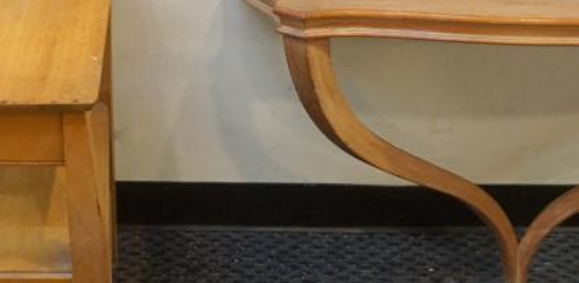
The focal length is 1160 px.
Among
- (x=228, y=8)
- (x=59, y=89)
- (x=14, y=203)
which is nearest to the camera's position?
(x=59, y=89)

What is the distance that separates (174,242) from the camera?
7.66 feet

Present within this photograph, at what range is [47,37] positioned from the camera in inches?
58.2

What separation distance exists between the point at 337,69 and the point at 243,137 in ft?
0.77

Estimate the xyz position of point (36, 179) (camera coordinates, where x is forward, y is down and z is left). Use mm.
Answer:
(1717, 57, 379)

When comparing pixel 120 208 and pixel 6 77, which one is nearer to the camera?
pixel 6 77

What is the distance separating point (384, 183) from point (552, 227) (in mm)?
366

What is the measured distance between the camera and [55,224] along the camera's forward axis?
161 centimetres

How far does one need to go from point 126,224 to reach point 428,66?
2.26ft

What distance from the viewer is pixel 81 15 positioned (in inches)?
61.4

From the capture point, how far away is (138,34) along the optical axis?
216cm

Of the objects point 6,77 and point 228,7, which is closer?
point 6,77

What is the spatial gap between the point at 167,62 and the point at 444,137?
22.5 inches

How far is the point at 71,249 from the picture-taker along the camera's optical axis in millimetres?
1475

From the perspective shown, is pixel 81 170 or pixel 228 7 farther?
pixel 228 7

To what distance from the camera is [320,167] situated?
235cm

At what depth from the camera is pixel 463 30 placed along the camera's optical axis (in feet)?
6.06

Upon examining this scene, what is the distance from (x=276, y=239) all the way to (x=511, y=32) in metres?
0.74

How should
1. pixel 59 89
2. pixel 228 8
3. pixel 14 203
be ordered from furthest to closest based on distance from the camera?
pixel 228 8 → pixel 14 203 → pixel 59 89

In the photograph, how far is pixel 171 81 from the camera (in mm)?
2214

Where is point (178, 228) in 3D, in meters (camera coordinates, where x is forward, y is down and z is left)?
(2.38, 0.18, 0.23)

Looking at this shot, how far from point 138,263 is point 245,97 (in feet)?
1.26

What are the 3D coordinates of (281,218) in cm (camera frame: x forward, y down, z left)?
(240, 16, 2)
